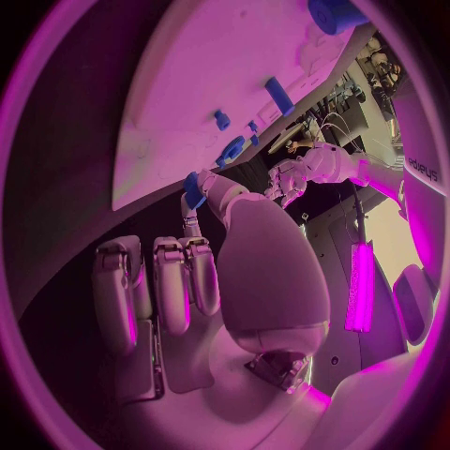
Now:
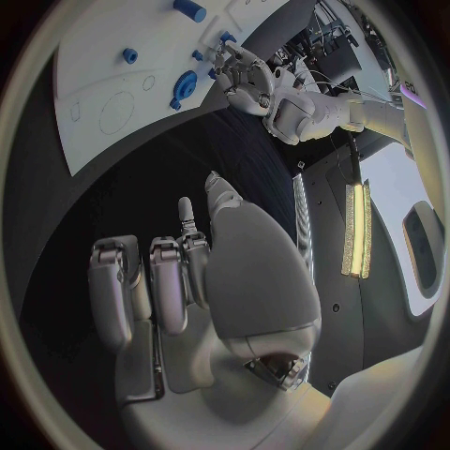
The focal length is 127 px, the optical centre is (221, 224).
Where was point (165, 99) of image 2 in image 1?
[214, 156]
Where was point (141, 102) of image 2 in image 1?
[198, 156]
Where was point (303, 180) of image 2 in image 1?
[306, 232]
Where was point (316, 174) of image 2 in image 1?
[319, 227]
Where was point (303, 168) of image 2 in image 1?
[306, 219]
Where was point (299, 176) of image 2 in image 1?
[303, 228]
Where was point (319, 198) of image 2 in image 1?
[321, 250]
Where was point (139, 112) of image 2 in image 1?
[193, 164]
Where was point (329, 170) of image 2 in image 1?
[332, 223]
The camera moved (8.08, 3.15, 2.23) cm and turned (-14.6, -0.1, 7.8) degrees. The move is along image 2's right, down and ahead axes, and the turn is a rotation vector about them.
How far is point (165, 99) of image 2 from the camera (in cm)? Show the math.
Same point in image 1: (214, 156)
Lens distortion: too large to triangulate
Estimated depth ≈ 19.7 cm
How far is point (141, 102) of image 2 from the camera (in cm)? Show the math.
Same point in image 1: (198, 156)
Lens distortion: too large to triangulate
Estimated depth ≈ 14.9 cm
